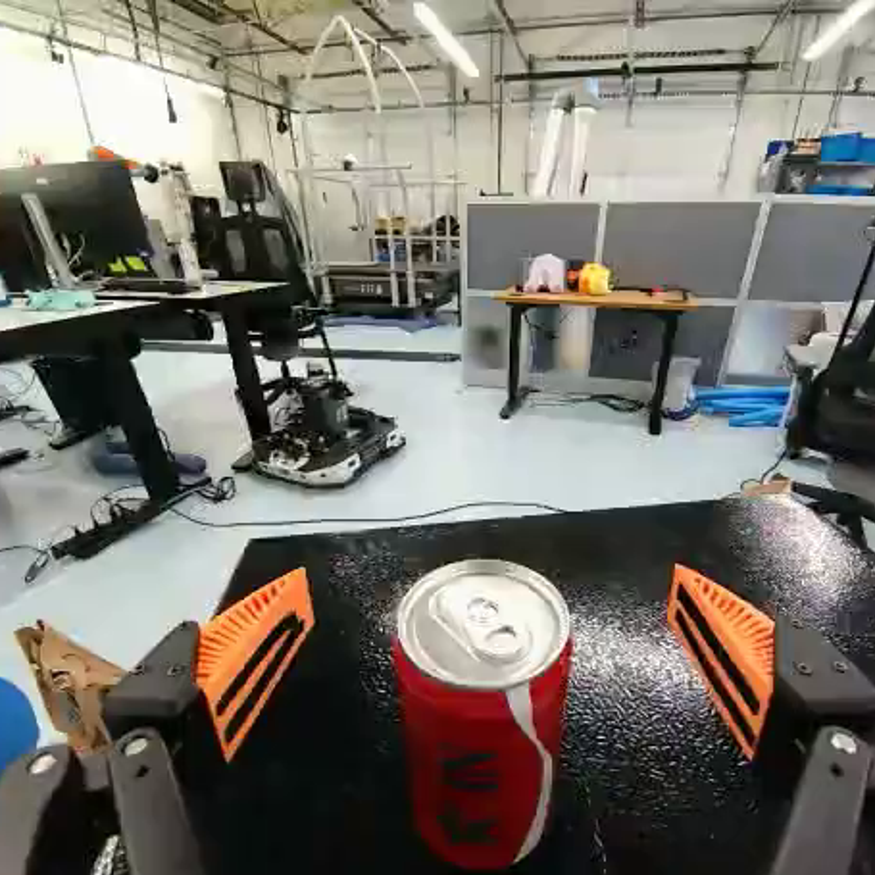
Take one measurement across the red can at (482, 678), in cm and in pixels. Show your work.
Actual size ≈ 11.6 cm
Endpoints: (482, 560), (482, 870)
Size in pixels = 870 − 560 = 310 px
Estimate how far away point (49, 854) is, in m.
0.089
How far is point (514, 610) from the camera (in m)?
0.156
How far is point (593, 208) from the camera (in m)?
2.597
